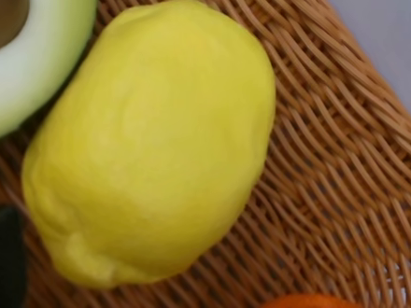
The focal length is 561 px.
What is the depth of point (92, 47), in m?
0.158
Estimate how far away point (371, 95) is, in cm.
18.4
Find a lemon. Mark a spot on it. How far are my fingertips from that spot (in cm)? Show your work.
Where the fingertips would meet: pixel (243, 231), depth ≈ 12.0 cm
Lemon: pixel (152, 140), depth ≈ 13.3 cm
Ahead = object depth − fingertip depth = 13.3 − 12.0 = 1.3 cm
Right of the fingertips ≈ -2.1 cm
Down from the fingertips ≈ -1.8 cm
Total distance = √(ahead² + right² + down²) = √(1.3² + (-2.1)² + (-1.8)²) = 3.1 cm
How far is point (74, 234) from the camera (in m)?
0.137
